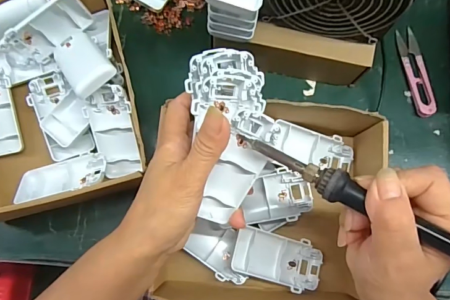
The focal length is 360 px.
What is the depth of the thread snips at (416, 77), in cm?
40.1
